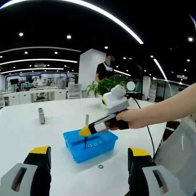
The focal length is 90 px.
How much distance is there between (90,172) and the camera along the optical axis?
16.8 centimetres

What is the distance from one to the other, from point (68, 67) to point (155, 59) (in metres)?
4.803

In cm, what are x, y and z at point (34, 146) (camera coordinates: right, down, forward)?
(-23.8, 17.8, 22.1)

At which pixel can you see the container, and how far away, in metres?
(78, 153), 0.189 metres

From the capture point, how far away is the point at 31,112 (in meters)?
0.547

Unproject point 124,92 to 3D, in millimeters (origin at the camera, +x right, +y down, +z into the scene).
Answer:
(76, -18, 242)

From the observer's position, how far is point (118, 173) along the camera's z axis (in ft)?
0.552

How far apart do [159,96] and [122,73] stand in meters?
2.846

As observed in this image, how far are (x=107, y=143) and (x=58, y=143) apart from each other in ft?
0.619

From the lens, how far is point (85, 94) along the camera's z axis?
315.9 centimetres

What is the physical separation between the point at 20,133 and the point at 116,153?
446 mm

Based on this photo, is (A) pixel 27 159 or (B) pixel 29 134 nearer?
(A) pixel 27 159

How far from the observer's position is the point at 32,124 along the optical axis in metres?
0.378

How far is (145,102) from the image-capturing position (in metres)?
1.474

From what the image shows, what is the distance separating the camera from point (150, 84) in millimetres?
4985

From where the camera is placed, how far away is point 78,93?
3033 millimetres

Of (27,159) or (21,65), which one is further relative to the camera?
(21,65)

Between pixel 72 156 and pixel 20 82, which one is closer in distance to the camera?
pixel 72 156
